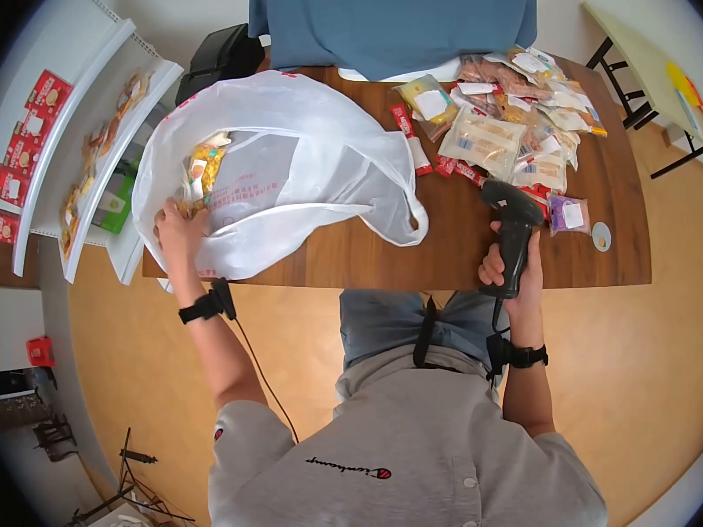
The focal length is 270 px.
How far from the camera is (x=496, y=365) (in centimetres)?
38.6

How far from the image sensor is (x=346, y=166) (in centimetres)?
43.8

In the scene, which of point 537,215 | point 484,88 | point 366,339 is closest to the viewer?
point 537,215

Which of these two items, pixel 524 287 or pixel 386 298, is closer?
pixel 524 287

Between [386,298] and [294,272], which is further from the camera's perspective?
[386,298]

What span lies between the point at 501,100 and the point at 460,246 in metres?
0.271

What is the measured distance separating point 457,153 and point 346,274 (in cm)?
26.3

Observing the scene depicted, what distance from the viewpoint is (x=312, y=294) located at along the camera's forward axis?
108.9 cm

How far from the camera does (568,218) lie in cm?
33.7

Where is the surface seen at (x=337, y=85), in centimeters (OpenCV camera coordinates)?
(-3.2, -36.0, 45.9)

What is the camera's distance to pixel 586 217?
34.4 cm

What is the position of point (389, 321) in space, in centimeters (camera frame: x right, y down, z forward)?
(7.7, 11.8, 53.6)

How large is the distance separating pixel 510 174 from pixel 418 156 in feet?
0.510

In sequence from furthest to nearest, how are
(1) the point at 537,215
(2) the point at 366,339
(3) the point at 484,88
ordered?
(2) the point at 366,339, (3) the point at 484,88, (1) the point at 537,215

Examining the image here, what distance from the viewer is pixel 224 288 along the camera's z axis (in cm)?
41.7

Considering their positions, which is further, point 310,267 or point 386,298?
point 386,298

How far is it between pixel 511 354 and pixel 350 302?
346 mm

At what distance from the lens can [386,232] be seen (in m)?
0.407

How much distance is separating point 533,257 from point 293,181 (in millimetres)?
403

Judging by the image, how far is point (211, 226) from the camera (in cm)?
46.2

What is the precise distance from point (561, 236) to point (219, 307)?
1.962ft

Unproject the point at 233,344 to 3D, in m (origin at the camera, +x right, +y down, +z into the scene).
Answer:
(-0.190, 0.129, 0.390)

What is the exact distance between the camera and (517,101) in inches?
13.30
